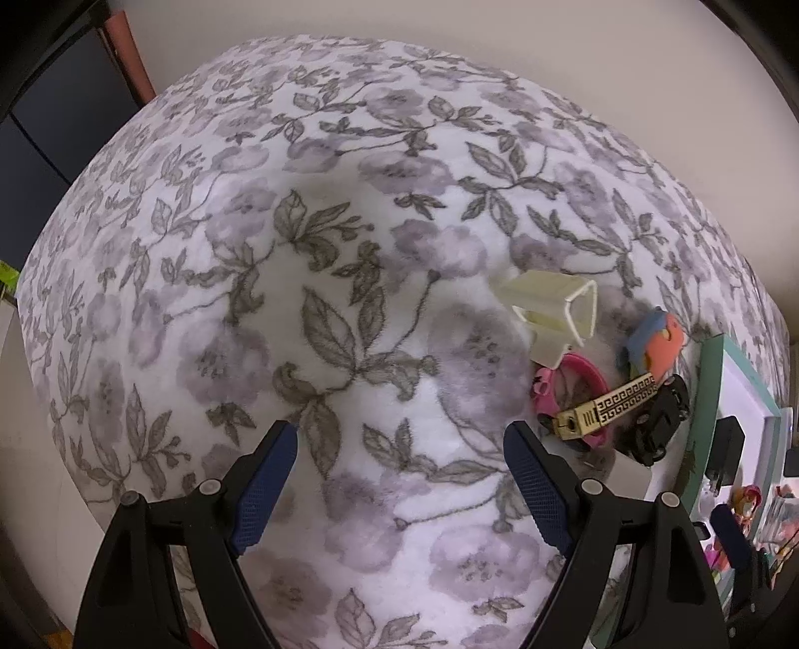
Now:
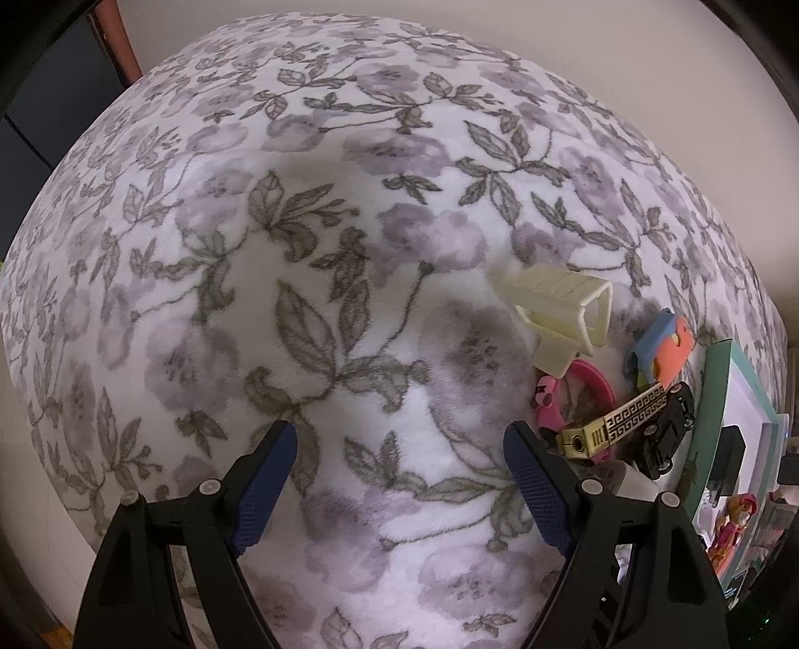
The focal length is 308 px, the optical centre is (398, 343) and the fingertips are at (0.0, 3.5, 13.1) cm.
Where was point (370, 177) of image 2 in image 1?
[383, 196]
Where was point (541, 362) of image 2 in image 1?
[537, 356]
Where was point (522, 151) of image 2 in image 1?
[519, 168]
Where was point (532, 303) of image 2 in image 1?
[525, 303]
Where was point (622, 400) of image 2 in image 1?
[613, 388]
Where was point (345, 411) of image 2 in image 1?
[364, 400]
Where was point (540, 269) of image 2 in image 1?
[533, 273]
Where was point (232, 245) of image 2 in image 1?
[261, 256]
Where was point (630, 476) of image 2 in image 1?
[625, 465]
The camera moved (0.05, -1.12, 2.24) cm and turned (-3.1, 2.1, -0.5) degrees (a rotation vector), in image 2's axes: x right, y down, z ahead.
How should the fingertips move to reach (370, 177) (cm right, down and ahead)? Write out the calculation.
Match in image 1: (383, 196)
Lens distortion: too large to triangulate
Depth by eye ≈ 18.0 cm
Right of the camera ≈ -1.8 cm
Down from the camera ≈ -10.8 cm
From the fingertips = (right, down, depth) - fingertips = (-1.8, -10.8, 18.0) - (0.0, 3.5, 13.1) = (-1.8, -14.3, 4.9) cm
Between the fingers? no
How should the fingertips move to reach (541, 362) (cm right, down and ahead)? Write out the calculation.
Match in image 1: (537, 356)
Lens distortion: small
Without the rotation = (537, 356) rotated by (3.1, -2.1, 0.5) degrees = (523, 340)
Shift in y = 340 - 362 = -22 px
Pixels from centre = 340 - 343 = -3 px
Depth = (focal length * move down - pixels from centre * move ahead) / shift = (308 * (-1.12) - (-3) * 2.24) / (-22) = (-344.96 - (-6.72)) / (-22) = -338.24 / (-22) = 15.4 cm
Right of the camera ≈ 7.8 cm
Down from the camera ≈ 1.1 cm
From the fingertips = (right, down, depth) - fingertips = (7.8, 1.1, 15.4) - (0.0, 3.5, 13.1) = (7.8, -2.4, 2.3) cm
Between the fingers? no
